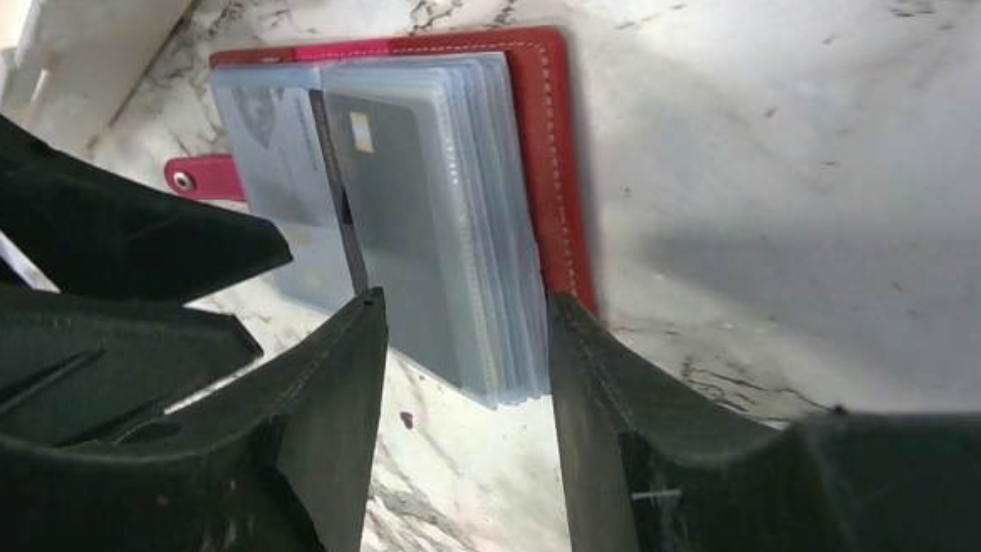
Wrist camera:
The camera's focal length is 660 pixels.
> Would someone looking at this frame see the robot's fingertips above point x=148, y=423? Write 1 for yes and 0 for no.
1
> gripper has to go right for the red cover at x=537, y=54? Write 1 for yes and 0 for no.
1
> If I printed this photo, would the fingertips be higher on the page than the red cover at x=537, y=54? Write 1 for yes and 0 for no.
0
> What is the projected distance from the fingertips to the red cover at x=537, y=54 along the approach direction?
1.6 in
